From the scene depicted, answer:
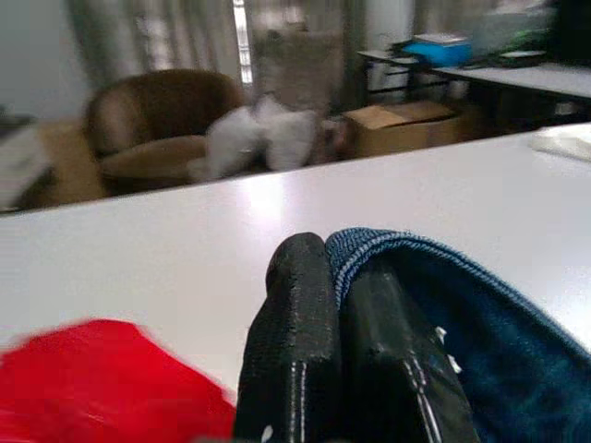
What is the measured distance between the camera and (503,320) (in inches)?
3.52

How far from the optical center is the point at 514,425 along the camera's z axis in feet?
0.294

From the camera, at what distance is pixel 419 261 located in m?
0.085

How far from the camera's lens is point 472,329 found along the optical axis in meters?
0.091

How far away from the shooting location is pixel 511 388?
0.293 ft

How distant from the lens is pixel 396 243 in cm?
7.8

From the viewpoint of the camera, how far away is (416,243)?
0.082 metres

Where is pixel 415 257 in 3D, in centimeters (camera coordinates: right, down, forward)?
(2.6, 0.8, 8.4)

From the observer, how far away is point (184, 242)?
438 mm

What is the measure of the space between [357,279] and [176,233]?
420mm

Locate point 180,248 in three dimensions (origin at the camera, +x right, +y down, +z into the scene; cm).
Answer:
(-13.2, 2.8, 42.7)

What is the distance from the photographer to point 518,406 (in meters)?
0.089

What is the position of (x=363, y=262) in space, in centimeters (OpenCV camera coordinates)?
(1.3, 0.8, 7.4)

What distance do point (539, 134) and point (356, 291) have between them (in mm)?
729
